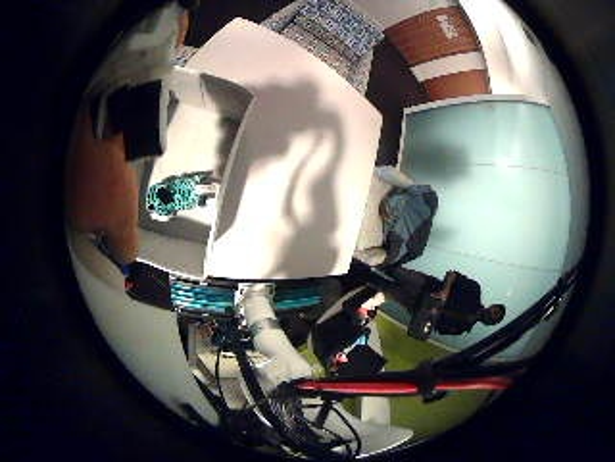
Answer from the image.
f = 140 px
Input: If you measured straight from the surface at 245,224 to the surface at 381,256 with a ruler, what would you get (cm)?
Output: 109.7 cm
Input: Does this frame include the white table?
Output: Yes
